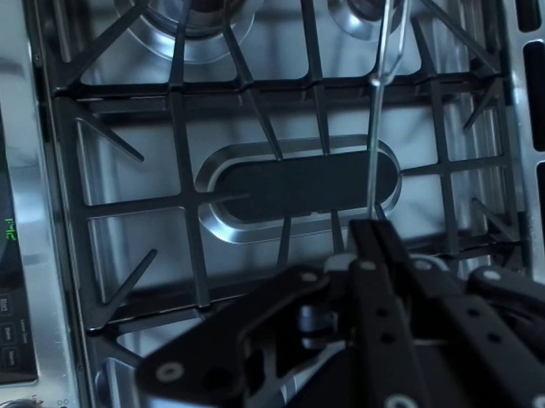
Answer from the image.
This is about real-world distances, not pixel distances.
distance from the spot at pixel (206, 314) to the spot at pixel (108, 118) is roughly 8.5 inches
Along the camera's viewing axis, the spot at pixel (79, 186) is 15.2 inches out.
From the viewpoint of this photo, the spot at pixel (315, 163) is 19.2 inches away.
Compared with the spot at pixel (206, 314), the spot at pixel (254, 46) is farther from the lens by 3.3 inches.
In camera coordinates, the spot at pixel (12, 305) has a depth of 15.5 inches.
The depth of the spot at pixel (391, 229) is 6.2 inches.
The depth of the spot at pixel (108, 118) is 16.6 inches.
